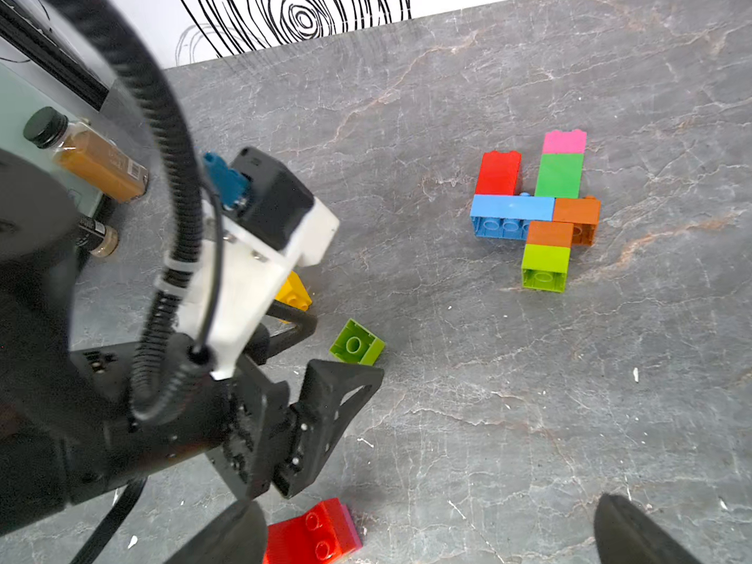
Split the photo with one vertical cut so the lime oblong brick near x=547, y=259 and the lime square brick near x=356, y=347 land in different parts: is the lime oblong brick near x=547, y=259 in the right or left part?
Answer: right
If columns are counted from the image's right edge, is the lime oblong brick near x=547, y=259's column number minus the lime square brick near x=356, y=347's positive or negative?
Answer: negative
